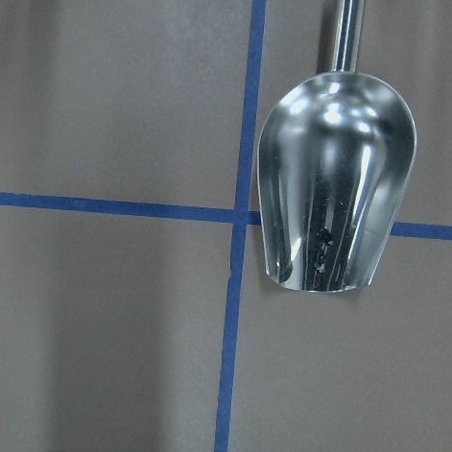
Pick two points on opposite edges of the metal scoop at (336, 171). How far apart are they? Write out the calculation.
Physical size ≈ 17.0 cm
Opposite edges: (336, 27), (336, 291)
Size in pixels = 291 - 27 = 264 px
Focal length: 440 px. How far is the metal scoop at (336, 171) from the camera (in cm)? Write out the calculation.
Distance = focal length · physical size / size in pixels = 440 · 17.0 / 264 = 28.3 cm
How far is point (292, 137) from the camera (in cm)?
28.4
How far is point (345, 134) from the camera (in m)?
0.277
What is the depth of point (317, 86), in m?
0.276
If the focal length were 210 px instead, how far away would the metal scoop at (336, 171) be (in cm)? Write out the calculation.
Distance = focal length · physical size / size in pixels = 210 · 17.0 / 264 = 13.5 cm
